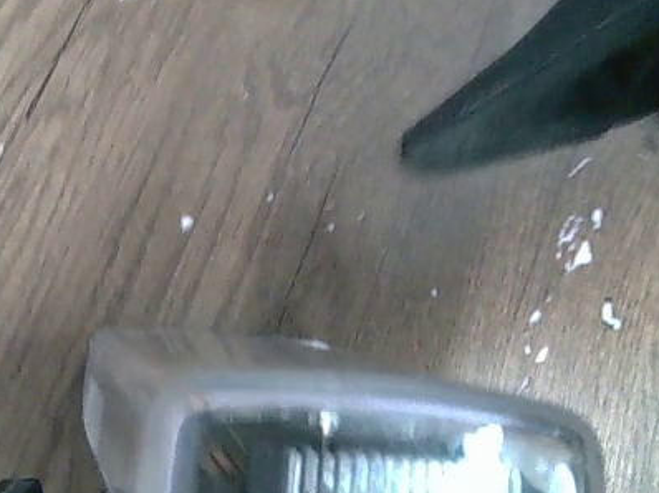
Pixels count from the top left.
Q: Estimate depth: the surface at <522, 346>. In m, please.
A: 0.273
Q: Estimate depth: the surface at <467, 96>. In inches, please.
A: 5.6
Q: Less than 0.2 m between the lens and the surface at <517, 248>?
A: no
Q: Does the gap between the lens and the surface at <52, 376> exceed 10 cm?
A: yes
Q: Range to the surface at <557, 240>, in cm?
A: 29.1
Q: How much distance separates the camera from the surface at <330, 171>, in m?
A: 0.274
